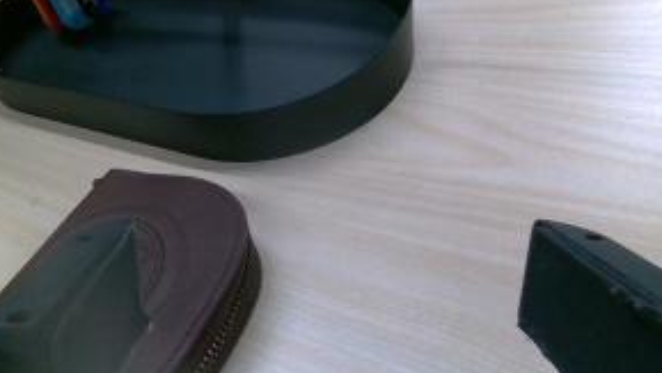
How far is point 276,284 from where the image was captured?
18.4 cm

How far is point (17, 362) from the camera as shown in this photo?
0.060 metres

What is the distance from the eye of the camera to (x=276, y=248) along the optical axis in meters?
0.196

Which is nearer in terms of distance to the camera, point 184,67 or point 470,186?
point 470,186

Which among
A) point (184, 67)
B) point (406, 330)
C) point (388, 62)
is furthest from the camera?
point (184, 67)

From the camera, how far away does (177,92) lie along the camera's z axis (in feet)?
0.903

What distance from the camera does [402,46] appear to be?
238mm

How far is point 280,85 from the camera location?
0.263 m

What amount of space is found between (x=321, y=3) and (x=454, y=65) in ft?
0.329

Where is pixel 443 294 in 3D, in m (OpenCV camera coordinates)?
(0.038, 0.037, 0.173)

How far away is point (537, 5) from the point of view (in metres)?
0.279

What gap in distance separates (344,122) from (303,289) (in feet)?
0.271

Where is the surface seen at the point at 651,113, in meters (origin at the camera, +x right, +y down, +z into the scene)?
(0.129, -0.029, 0.216)

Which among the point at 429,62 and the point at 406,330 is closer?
the point at 406,330

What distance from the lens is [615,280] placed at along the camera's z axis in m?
0.078

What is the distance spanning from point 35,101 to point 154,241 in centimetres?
16.1

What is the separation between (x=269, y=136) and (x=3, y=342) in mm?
165
